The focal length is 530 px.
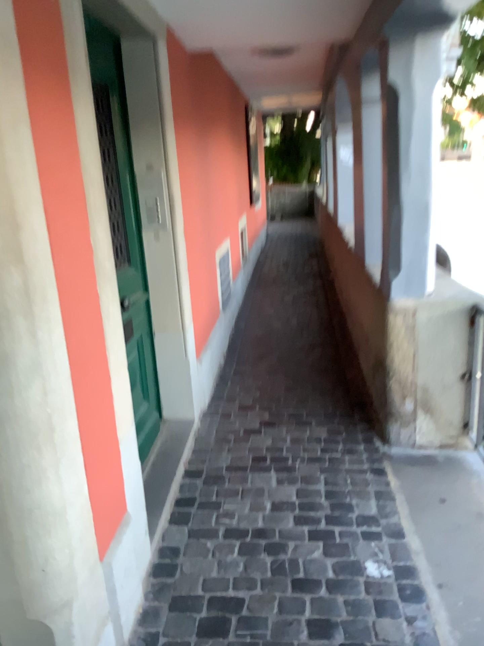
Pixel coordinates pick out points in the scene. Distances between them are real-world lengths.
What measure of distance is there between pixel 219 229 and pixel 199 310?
3.25 feet

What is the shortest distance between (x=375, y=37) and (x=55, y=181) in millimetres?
1603

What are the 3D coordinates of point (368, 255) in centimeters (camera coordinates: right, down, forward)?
(77, -37, 325)

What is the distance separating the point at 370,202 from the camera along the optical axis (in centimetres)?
323

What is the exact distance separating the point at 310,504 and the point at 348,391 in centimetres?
123

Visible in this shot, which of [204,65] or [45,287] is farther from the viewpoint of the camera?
[204,65]

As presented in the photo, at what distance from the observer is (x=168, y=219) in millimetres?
2699

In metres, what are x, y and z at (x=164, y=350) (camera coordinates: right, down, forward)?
(-0.40, 0.18, 2.76)

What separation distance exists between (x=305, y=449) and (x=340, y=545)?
719 mm

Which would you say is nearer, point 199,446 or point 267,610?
point 267,610

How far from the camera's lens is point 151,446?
2574mm

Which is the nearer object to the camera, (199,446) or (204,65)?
(199,446)

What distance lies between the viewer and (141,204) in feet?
8.67

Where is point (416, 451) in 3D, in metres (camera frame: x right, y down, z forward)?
(0.86, 0.67, 2.63)

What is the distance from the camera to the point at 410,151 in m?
2.30

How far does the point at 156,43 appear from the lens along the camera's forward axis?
2.55 metres

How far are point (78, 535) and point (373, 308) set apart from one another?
7.03 ft

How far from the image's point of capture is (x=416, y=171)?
2.31m

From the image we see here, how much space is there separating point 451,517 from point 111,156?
1.98m

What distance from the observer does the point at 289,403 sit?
3.21 metres

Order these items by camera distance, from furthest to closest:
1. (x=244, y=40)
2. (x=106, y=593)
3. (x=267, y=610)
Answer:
(x=244, y=40) → (x=267, y=610) → (x=106, y=593)

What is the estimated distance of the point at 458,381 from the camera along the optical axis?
254cm

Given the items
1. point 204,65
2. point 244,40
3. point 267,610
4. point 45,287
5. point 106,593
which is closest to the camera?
point 45,287
